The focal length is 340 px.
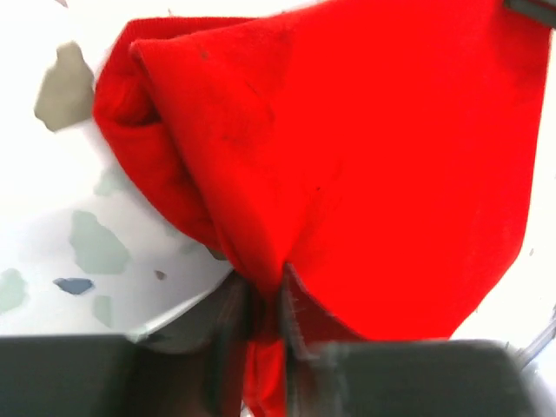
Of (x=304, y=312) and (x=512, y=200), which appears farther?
(x=512, y=200)

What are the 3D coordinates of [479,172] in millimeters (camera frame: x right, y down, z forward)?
(127, -25, 218)

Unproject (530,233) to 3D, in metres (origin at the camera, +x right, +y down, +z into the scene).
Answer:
(0.271, 0.024, 0.367)

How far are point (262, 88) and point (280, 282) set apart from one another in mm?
71

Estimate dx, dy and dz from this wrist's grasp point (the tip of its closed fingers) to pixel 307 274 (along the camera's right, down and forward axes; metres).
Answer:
(0.019, 0.005, 0.010)

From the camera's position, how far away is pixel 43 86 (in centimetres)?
9.1

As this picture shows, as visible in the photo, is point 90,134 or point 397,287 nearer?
point 90,134

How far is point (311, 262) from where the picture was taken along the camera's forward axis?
0.517 ft

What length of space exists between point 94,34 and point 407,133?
0.443 ft

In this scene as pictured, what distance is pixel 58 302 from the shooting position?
0.114 m

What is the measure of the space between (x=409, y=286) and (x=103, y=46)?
0.660 feet

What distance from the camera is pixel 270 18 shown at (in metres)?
0.114

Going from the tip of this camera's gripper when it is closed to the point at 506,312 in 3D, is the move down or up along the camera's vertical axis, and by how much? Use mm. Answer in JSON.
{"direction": "down", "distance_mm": 105}

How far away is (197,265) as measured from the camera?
0.140 metres

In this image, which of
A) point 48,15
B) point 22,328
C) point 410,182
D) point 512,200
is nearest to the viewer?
point 48,15

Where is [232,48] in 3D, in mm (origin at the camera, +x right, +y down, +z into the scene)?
(-16, -52, 107)

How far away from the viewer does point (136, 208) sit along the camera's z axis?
118 millimetres

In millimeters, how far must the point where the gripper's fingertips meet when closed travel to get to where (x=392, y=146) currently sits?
84

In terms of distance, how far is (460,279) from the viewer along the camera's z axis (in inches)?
9.94

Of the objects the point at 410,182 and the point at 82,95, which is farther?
the point at 410,182

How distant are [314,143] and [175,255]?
0.071m

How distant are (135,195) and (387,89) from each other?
0.370ft

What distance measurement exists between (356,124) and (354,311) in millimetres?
107

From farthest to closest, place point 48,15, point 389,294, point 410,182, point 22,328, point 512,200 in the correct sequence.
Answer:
point 512,200 → point 389,294 → point 410,182 → point 22,328 → point 48,15

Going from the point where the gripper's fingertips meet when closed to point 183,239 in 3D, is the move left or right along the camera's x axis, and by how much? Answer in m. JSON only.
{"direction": "left", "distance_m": 0.031}

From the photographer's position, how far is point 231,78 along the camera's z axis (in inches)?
4.25

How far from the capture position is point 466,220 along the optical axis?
227mm
